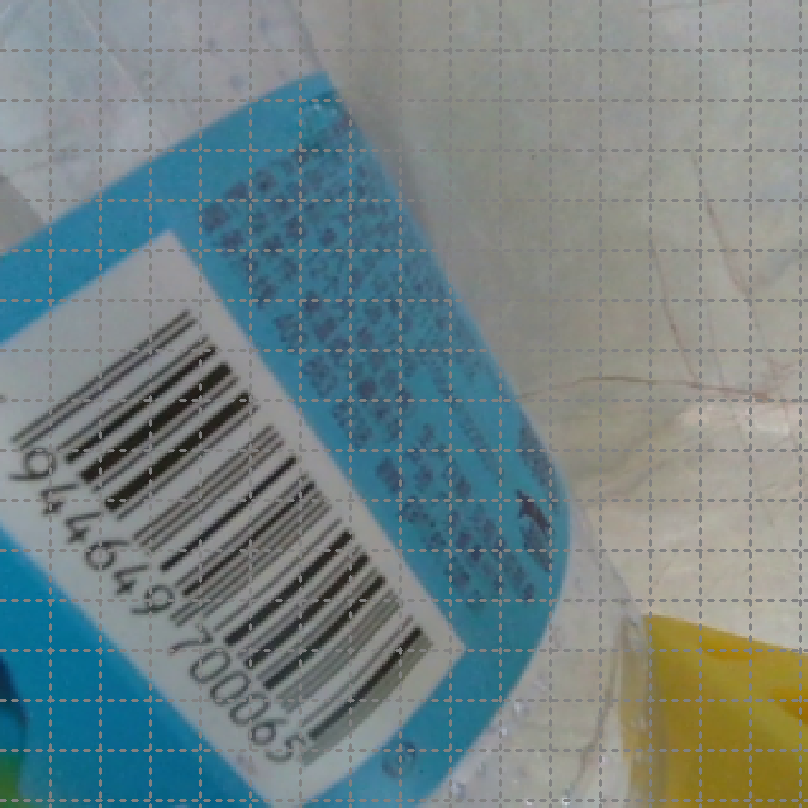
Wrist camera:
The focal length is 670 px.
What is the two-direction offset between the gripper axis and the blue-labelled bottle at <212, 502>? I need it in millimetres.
The offset is 9 millimeters left and 42 millimeters up.

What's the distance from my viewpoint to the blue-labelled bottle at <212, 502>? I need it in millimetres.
Close to 52 millimeters.

